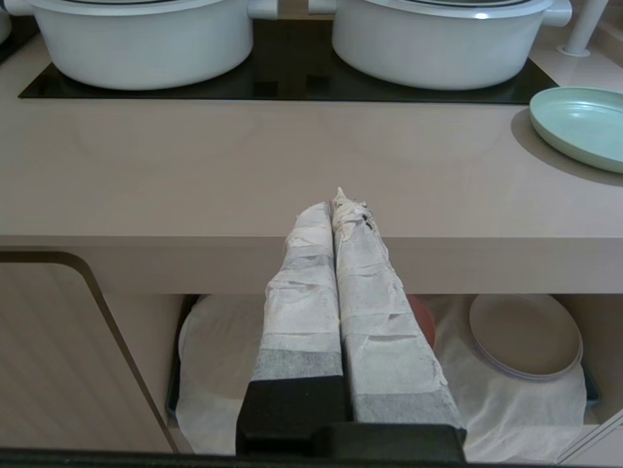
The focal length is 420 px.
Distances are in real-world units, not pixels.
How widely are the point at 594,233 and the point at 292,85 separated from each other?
0.424 metres

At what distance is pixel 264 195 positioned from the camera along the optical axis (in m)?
0.436

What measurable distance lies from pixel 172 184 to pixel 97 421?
1.497ft

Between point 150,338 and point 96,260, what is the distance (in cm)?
25.5

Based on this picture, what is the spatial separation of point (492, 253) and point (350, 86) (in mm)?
330

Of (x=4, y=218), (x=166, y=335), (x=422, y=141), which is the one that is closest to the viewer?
(x=4, y=218)

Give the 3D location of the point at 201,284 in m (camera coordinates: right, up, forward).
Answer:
(-0.114, -0.052, 0.430)

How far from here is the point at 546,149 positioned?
52.1 cm

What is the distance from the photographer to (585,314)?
2.645 feet

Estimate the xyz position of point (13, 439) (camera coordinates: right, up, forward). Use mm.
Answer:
(-510, -351, 690)

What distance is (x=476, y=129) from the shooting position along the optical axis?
547 millimetres

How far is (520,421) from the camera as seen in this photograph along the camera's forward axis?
73.2 centimetres

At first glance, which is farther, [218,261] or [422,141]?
[422,141]

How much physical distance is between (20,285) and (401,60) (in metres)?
0.547

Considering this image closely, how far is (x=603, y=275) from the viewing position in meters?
0.455

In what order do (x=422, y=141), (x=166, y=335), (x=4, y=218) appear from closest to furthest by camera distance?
(x=4, y=218)
(x=422, y=141)
(x=166, y=335)

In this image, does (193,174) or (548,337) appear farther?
(548,337)

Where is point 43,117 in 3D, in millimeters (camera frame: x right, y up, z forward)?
(-349, 151, 529)

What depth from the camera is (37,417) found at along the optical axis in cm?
63.8

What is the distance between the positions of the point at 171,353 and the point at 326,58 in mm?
576

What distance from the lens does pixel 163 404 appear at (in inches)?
27.22

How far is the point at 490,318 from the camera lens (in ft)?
2.655
